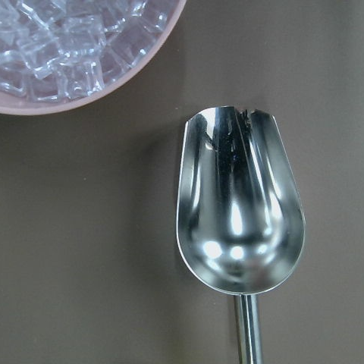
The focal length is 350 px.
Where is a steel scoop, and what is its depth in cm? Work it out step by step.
Position in the image: (239, 211)
Opposite edges: (176, 235), (304, 235)
Size in pixels = 304 - 176 = 128 px
True size ≈ 9.8 cm
Depth = focal length · true size / size in pixels = 350 · 9.8 / 128 = 26.8 cm
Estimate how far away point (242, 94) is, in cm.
29.3
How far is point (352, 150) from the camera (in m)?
0.297
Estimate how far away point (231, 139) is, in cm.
28.3
